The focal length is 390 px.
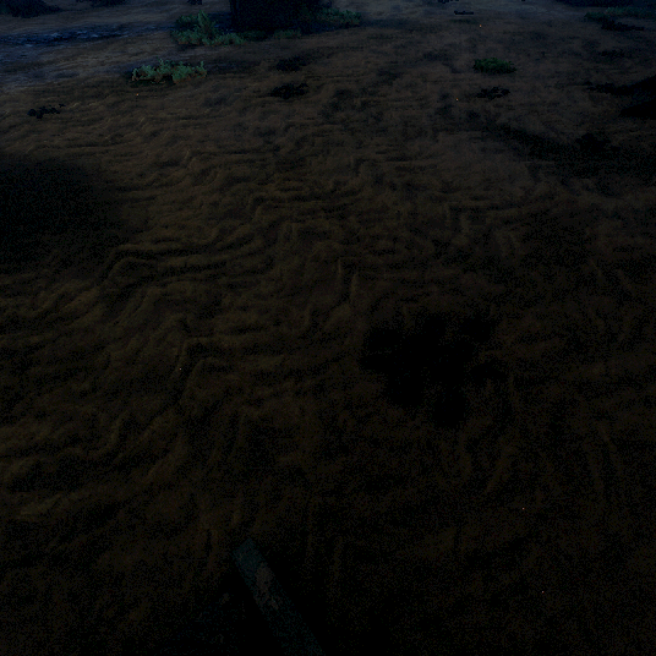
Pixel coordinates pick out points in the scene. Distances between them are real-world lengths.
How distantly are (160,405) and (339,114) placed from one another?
16.0ft

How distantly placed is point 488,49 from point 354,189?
21.4ft

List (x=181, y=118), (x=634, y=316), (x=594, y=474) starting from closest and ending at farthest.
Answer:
(x=594, y=474) → (x=634, y=316) → (x=181, y=118)

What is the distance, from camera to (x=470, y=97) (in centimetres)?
601

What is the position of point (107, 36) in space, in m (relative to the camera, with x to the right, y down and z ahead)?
(-5.18, -6.86, 8.95)

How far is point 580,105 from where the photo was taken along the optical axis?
18.8ft

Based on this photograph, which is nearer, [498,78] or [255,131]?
[255,131]

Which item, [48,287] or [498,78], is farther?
[498,78]

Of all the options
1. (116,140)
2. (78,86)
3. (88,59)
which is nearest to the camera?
(116,140)

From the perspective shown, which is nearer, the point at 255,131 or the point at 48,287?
the point at 48,287

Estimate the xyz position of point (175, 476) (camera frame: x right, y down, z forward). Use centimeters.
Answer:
(-81, 79, 213)

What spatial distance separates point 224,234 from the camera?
142 inches

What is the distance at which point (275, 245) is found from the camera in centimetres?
347

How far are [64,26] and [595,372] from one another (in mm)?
13522

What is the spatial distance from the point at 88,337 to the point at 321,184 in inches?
106

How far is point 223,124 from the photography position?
17.4 ft

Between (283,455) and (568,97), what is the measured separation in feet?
23.1

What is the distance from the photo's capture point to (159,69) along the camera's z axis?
6857 mm

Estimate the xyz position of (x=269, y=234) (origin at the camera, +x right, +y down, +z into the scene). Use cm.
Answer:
(-54, -88, 361)

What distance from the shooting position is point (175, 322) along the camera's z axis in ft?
9.36

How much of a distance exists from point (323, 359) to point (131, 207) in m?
2.72

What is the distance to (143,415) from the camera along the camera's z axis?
2.37 m

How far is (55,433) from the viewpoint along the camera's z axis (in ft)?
7.44
